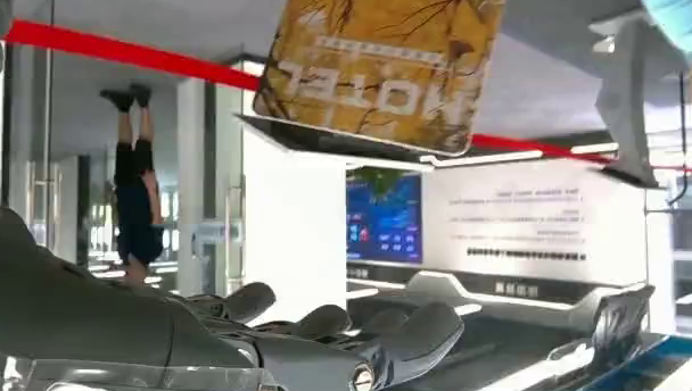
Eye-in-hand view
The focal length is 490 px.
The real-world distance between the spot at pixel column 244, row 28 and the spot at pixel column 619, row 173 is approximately 2.347 metres.
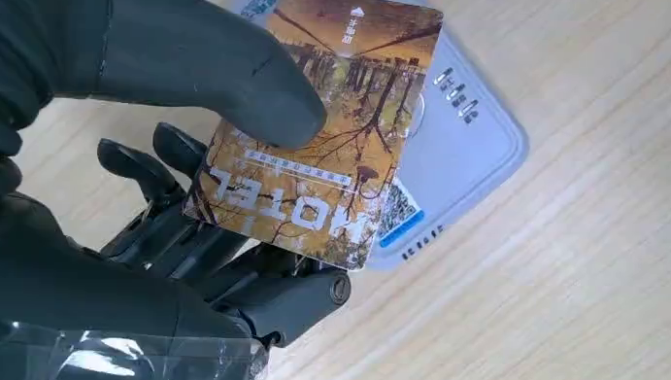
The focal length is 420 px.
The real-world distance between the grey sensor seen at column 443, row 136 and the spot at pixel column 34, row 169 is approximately 0.185 metres.
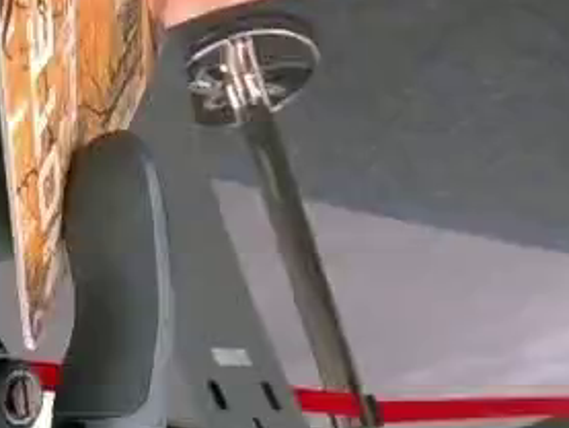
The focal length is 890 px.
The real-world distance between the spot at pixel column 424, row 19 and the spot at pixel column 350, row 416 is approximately 0.992 metres.
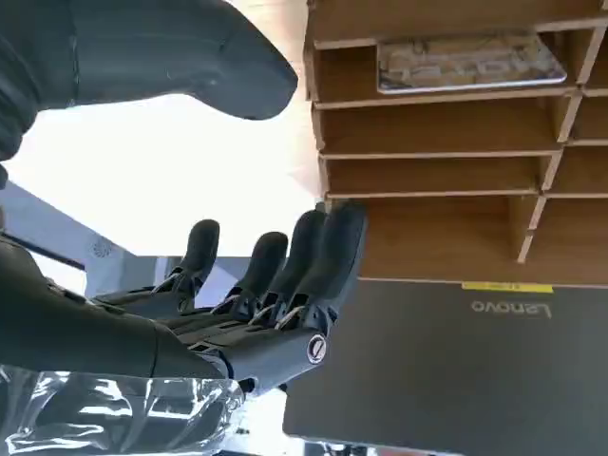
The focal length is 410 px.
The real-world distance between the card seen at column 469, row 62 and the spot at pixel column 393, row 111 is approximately 0.066 metres.
